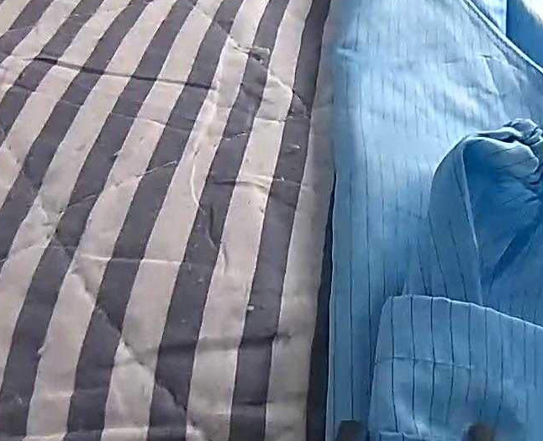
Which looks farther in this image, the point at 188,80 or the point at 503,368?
the point at 188,80

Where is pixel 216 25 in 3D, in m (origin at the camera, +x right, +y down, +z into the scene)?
(-0.028, -0.086, 0.216)

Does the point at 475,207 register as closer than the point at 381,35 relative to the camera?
Yes

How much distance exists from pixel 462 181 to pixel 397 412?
8.1 centimetres

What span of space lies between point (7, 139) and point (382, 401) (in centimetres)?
14.5

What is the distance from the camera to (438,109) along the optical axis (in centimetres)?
20.1

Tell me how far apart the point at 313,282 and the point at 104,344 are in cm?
6.4

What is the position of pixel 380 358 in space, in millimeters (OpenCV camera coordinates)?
(28, 36, 128)

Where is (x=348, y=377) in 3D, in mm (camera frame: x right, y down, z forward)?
(20, 41, 130)

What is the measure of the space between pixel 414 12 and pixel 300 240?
145mm

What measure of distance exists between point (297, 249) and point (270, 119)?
0.057 meters

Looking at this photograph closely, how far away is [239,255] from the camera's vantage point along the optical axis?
6.01 inches

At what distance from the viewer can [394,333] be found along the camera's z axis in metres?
0.132

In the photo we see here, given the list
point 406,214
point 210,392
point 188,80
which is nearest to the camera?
point 210,392

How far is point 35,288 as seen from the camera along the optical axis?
132mm

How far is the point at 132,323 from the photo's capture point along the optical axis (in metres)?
0.133

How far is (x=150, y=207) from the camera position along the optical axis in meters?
0.156

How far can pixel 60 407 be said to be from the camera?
0.116m

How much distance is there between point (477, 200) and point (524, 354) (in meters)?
0.056

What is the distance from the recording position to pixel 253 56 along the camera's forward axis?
0.687 ft

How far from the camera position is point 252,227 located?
0.524 ft

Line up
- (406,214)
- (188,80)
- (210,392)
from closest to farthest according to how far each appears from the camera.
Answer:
(210,392), (406,214), (188,80)

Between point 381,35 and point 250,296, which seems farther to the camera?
point 381,35
